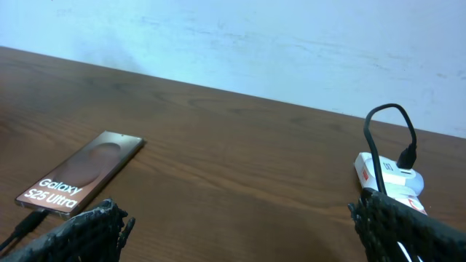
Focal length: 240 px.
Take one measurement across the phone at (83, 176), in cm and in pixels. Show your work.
Actual span ≈ 15.6 cm
Edges: (42, 208), (136, 136)
Span in pixels = √((136 - 42)² + (208 - 136)²) = 118 px
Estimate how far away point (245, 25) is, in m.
0.52
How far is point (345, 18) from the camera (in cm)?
47.7
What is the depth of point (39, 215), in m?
0.26
